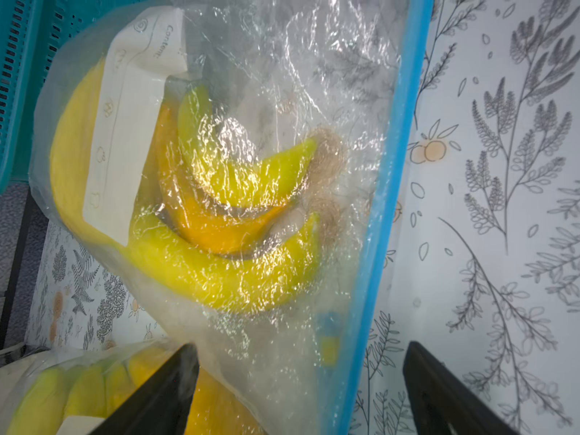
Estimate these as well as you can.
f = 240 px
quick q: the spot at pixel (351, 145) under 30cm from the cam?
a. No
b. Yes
b
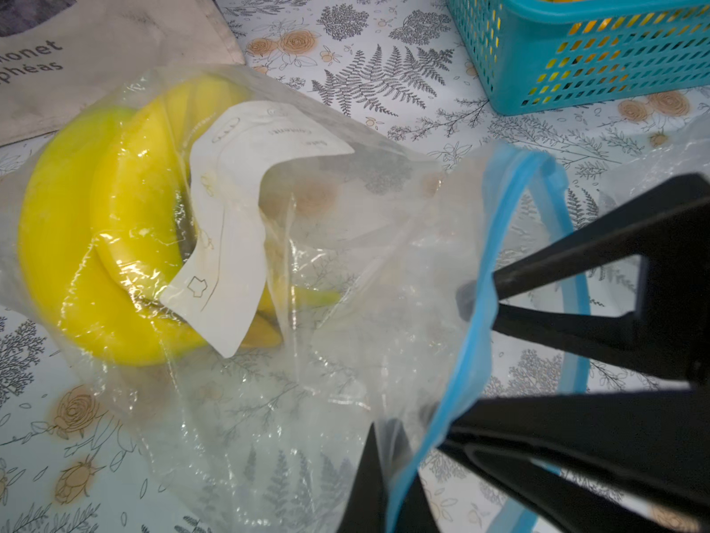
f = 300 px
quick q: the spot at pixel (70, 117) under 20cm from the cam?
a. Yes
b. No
b
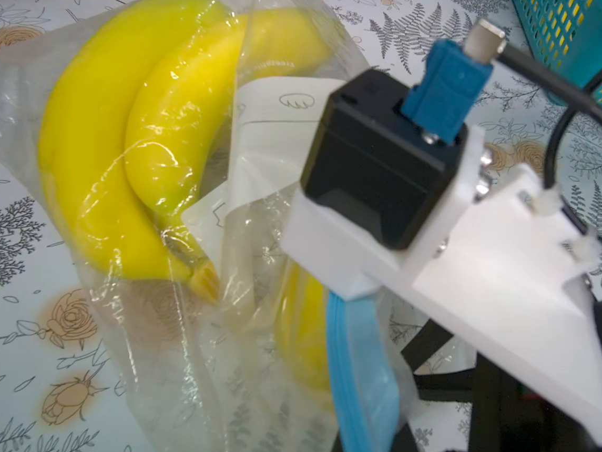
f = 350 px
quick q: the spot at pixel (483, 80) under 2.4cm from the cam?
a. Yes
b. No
b
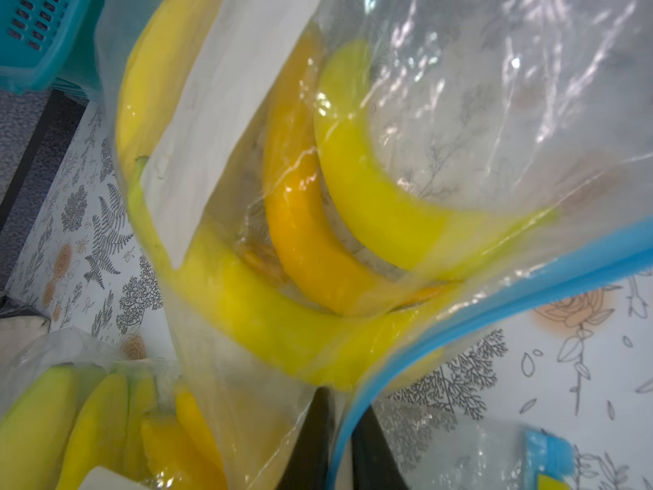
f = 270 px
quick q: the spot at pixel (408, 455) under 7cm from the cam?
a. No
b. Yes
a
